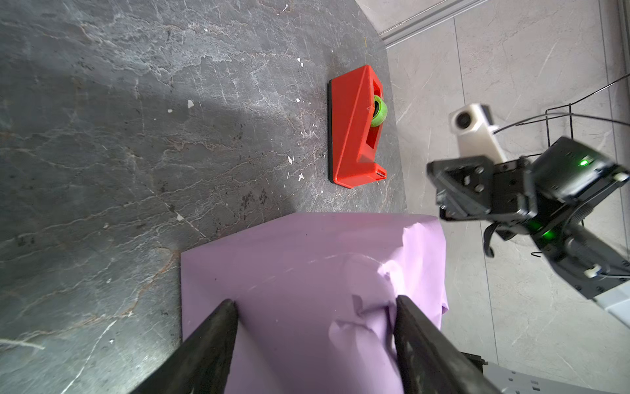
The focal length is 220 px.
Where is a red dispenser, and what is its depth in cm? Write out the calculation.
Location: (351, 130)
Edges: (328, 126), (382, 126)
Size in pixels = 382 - 328 = 54 px
Physical size ≈ 7.9 cm
Distance = focal length · physical size / size in pixels = 220 · 7.9 / 54 = 32.2 cm
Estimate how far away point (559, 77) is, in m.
0.513
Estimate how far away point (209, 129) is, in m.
0.174
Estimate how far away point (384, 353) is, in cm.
7.0
